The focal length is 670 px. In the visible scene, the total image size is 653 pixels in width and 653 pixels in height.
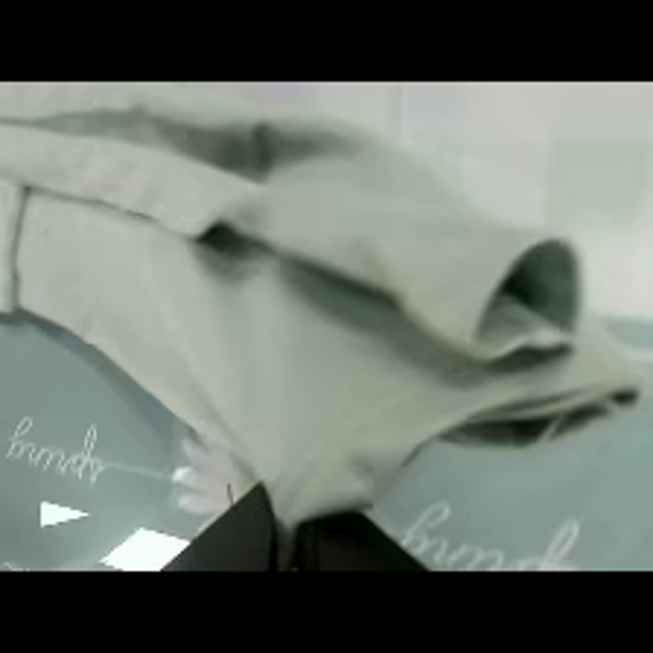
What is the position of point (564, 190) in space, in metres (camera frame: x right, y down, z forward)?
(0.129, -0.079, 0.307)

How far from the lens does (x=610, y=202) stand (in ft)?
0.982

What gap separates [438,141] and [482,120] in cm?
2.2

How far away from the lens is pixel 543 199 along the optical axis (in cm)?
31.2

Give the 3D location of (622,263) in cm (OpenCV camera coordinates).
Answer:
(15.3, -4.5, 30.4)

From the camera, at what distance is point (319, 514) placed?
6.46 inches

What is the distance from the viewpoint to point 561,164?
305mm

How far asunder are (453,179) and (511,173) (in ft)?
0.090

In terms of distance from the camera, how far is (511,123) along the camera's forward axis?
310 mm

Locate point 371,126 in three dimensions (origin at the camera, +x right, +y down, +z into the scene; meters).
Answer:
(0.045, -0.121, 0.343)

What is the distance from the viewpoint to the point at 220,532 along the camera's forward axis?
150 millimetres

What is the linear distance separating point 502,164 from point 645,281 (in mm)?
83

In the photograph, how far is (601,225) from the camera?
0.303 meters

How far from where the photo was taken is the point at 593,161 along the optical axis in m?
0.298

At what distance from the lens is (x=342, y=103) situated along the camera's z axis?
1.138 feet
